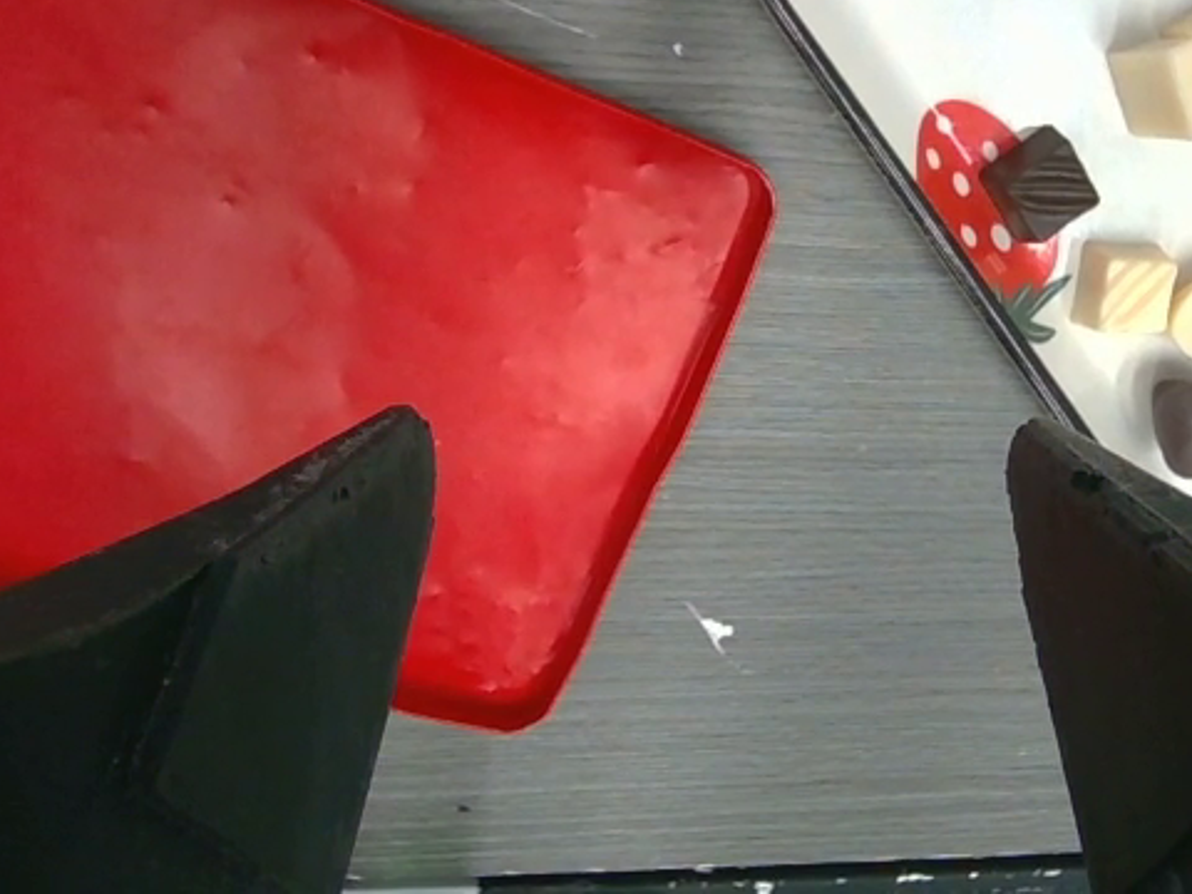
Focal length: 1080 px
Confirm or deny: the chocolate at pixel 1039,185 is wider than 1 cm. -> yes
